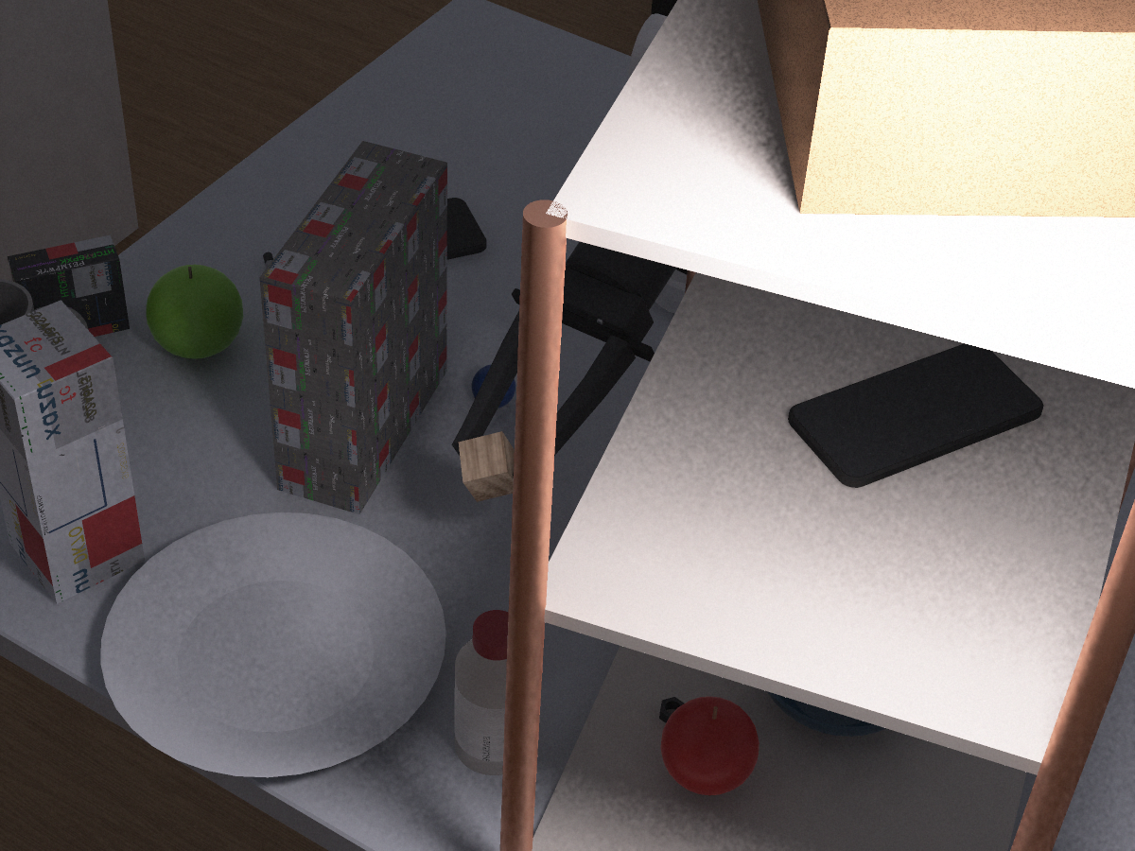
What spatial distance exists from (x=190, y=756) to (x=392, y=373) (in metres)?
0.322

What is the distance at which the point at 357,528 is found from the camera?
140.2 centimetres

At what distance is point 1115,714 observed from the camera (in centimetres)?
133.9

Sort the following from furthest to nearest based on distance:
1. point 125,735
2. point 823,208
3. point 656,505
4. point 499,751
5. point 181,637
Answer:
point 125,735
point 181,637
point 499,751
point 656,505
point 823,208

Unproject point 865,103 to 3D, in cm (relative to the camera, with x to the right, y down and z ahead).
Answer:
(12.5, -13.5, 82.0)

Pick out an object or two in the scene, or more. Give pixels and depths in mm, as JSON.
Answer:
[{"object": "bottle", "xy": [482, 695], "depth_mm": 1223}, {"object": "box", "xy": [77, 281], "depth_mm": 1523}]

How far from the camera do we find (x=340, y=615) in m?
1.366

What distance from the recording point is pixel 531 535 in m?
0.982

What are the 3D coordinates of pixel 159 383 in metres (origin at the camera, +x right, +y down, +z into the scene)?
(-0.319, -0.033, 1.532)

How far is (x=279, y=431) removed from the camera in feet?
4.625

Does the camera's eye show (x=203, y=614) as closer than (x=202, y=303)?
Yes

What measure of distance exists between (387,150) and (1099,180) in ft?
2.224

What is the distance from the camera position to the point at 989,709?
0.996 meters

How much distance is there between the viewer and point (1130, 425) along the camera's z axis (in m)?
1.152

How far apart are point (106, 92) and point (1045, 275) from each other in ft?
7.548

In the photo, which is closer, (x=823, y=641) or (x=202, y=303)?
(x=823, y=641)

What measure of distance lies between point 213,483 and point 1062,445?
0.637 meters

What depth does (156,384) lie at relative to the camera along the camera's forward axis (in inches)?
60.29
